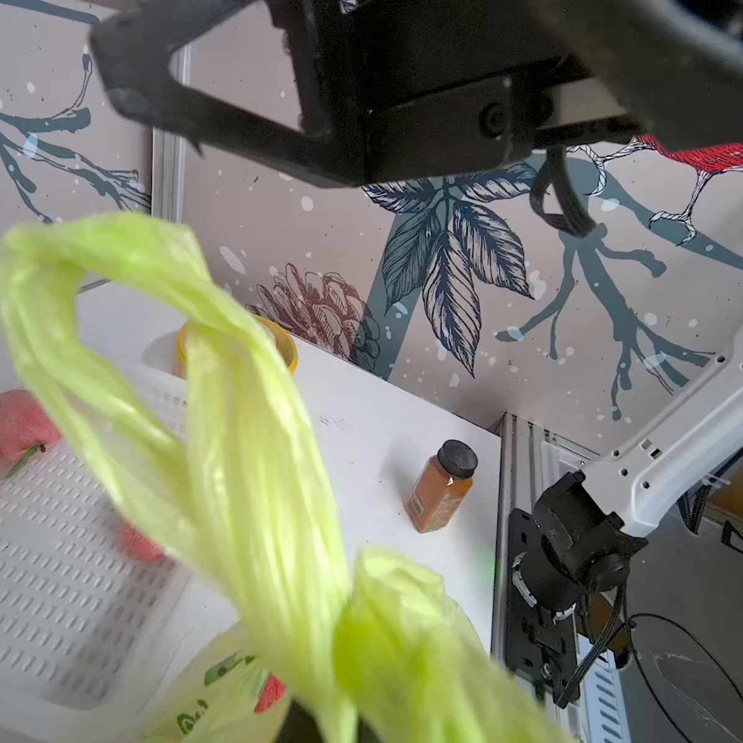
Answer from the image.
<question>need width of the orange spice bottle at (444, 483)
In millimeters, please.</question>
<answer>I'd estimate 51 mm.</answer>
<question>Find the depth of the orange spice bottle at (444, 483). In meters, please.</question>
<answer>About 0.453 m.</answer>
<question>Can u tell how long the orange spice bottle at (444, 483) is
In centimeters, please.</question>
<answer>Roughly 11.3 cm at its longest.</answer>
